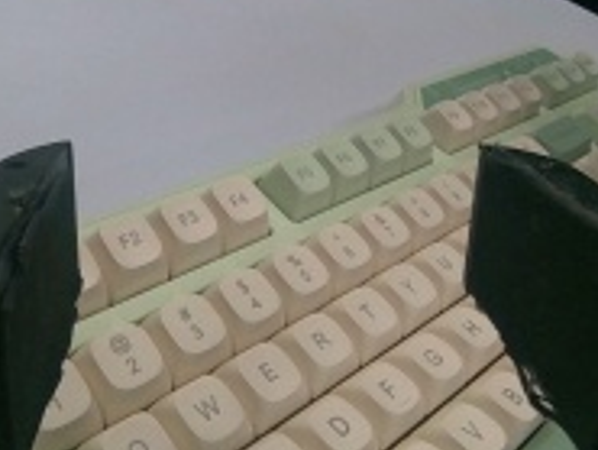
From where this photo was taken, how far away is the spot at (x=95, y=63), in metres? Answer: Looks like 0.302 metres.
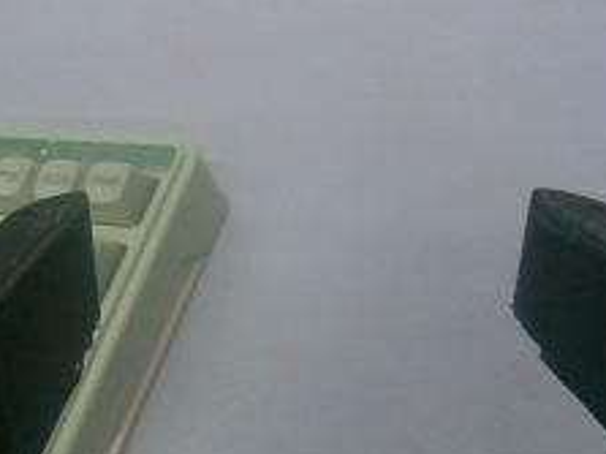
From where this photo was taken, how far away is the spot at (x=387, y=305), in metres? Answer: Looks like 0.182 metres.
